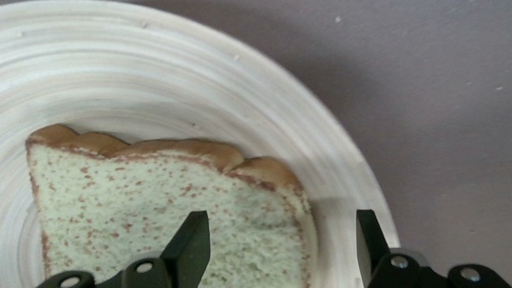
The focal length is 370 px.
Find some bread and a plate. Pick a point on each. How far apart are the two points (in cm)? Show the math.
Bread: pixel (143, 204), depth: about 18.2 cm
Plate: pixel (143, 62), depth: about 16.5 cm
Difference across the image: about 7.0 cm
Depth difference = 18.2 - 16.5 = 1.7 cm
Straight-line distance = sqrt(difference across the image^2 + depth difference^2) = sqrt(7.0^2 + 1.7^2) = 7.2 cm
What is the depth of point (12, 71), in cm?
16.6
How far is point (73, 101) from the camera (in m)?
0.17
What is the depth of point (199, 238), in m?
0.14
